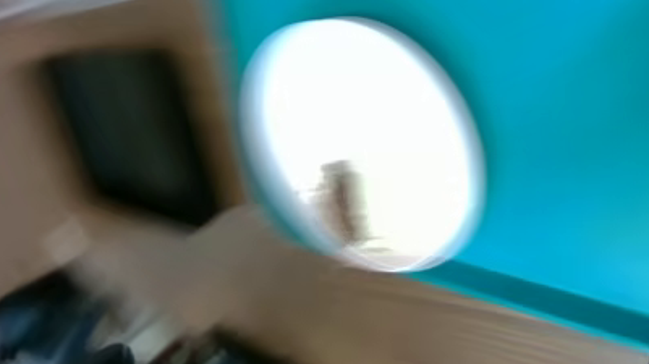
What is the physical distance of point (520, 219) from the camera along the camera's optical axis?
1.046 ft

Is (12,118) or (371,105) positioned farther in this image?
(12,118)

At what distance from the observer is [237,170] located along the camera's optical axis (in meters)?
0.513

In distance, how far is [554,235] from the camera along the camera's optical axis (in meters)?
0.306

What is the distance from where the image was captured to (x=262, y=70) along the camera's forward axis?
1.359ft

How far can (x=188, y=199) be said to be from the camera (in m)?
0.593

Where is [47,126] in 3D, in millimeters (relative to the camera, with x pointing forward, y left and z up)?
(784, 384, 77)

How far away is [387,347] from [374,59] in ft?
0.868

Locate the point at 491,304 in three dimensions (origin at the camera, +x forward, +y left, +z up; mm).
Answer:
(366, -120, -89)

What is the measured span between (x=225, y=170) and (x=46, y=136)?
16.22 inches

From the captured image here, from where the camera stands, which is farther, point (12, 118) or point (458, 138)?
point (12, 118)

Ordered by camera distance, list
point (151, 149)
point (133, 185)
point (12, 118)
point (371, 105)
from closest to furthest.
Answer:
1. point (371, 105)
2. point (151, 149)
3. point (133, 185)
4. point (12, 118)

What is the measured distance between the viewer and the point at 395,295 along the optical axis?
0.433 m

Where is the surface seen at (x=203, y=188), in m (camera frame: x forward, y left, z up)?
(0.565, 0.124, -0.007)

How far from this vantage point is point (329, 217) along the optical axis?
0.423 meters

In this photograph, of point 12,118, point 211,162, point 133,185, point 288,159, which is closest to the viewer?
point 288,159

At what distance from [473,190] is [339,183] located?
11.9 centimetres

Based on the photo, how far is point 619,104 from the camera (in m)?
0.252

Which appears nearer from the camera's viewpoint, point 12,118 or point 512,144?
point 512,144

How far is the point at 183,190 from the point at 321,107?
0.261m

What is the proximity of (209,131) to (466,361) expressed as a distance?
1.024 ft

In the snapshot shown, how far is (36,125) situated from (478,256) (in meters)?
0.705

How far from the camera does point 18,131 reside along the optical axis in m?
0.803
